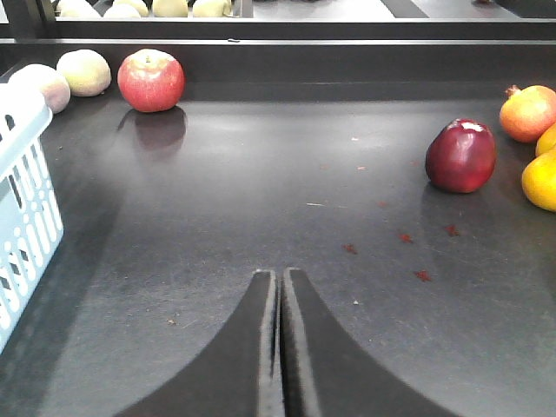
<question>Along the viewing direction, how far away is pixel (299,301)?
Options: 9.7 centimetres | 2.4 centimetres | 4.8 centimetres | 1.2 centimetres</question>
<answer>9.7 centimetres</answer>
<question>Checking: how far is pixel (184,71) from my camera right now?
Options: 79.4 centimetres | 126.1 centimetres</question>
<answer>79.4 centimetres</answer>
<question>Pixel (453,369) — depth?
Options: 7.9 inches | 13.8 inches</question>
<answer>13.8 inches</answer>
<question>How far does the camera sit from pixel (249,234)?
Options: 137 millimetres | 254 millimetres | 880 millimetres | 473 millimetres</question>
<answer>473 millimetres</answer>
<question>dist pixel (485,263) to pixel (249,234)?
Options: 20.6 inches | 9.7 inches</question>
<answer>9.7 inches</answer>
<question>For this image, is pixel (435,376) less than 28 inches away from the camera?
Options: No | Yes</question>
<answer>Yes</answer>
